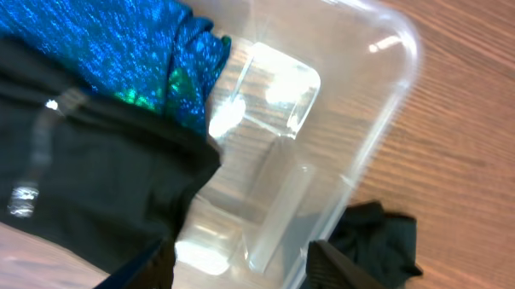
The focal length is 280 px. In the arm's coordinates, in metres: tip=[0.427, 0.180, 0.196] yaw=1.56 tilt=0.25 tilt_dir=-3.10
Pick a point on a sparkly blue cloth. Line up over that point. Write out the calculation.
Sparkly blue cloth: pixel (146, 54)
Where the gripper would land: (243, 151)
Offset right in the image ≈ -0.077 m
Offset up in the image ≈ 0.089 m
Image right, in the arm's axes = (cos(yaw), sin(yaw)) = (cos(1.56), sin(1.56)) = (0.011, 1.000)
Image up, in the arm's axes = (-sin(yaw), cos(yaw)) = (-1.000, 0.011)
Move = offset right × image right + offset up × image up = -0.077 × (0.011, 1.000) + 0.089 × (-1.000, 0.011) = (-0.090, -0.076) m
Target = tip + move = (0.427, 0.180) + (-0.090, -0.076) = (0.337, 0.104) m
Length of the move = √((-0.090)² + (-0.076)²) = 0.118 m
Lined up before the move (within 0.02 m)? 0.118 ≥ 0.02, so no
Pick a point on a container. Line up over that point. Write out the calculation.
Container: pixel (316, 81)
Where the gripper would land: (243, 151)
Offset right in the image ≈ 0.073 m
Offset up in the image ≈ 0.072 m
Image right, in the arm's axes = (cos(yaw), sin(yaw)) = (cos(1.56), sin(1.56)) = (0.011, 1.000)
Image up, in the arm's axes = (-sin(yaw), cos(yaw)) = (-1.000, 0.011)
Move = offset right × image right + offset up × image up = 0.073 × (0.011, 1.000) + 0.072 × (-1.000, 0.011) = (-0.071, 0.074) m
Target = tip + move = (0.427, 0.180) + (-0.071, 0.074) = (0.356, 0.254) m
Length of the move = √((-0.071)² + 0.074²) = 0.103 m
Lined up before the move (within 0.02 m)? 0.103 ≥ 0.02, so no
